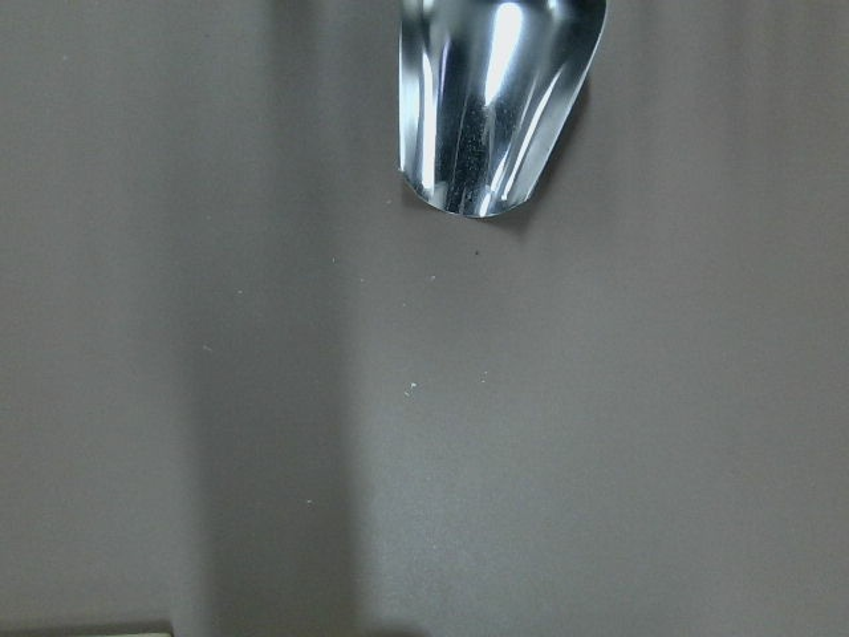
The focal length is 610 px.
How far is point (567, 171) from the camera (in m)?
0.332
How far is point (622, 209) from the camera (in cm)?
33.2
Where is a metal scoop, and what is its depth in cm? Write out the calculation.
Location: (494, 69)
Edges: (399, 108), (571, 108)
Span in the image = 571 − 399 = 172 px
Real span ≈ 8.5 cm
Distance = focal length × real span / span in the image = 610 × 8.5 / 172 = 30.1 cm
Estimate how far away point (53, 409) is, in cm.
34.2
